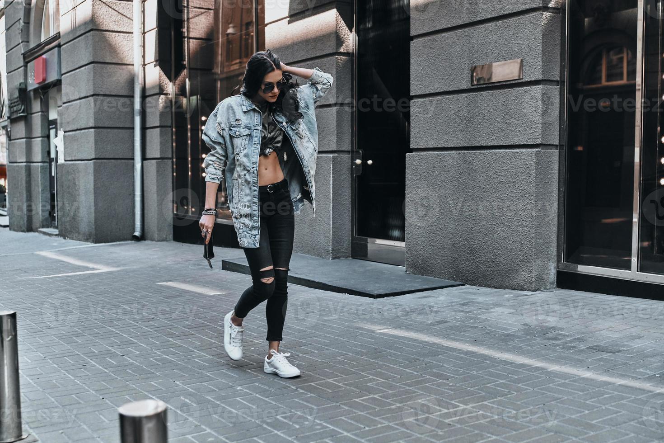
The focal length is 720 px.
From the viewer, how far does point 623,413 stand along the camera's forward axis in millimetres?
3736

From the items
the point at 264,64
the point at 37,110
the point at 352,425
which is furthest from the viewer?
the point at 37,110

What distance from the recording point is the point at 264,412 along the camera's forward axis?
3875 mm

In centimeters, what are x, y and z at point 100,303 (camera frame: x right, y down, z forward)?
(-235, 84, 735)

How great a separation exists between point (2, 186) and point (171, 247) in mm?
19256

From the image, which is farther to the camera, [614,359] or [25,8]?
[25,8]

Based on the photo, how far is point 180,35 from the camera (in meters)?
13.7

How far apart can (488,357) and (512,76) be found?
3.42 m

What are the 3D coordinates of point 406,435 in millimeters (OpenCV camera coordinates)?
(362, 1033, 3494)

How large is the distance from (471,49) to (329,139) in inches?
105

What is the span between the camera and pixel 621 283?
6988 millimetres

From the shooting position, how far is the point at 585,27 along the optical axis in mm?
7148

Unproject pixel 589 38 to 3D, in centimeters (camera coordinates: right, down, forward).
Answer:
(254, -181, 712)

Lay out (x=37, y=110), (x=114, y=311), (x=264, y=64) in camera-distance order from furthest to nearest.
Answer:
(x=37, y=110) > (x=114, y=311) > (x=264, y=64)

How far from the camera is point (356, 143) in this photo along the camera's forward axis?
9.80 meters

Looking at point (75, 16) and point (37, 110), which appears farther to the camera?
point (37, 110)

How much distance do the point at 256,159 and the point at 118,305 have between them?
11.3 ft

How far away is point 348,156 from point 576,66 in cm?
344

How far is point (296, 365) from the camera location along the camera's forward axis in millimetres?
4824

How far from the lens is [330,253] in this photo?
382 inches

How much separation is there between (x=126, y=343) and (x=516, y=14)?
4850 millimetres

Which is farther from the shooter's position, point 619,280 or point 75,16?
point 75,16

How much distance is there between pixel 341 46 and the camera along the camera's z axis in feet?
31.7
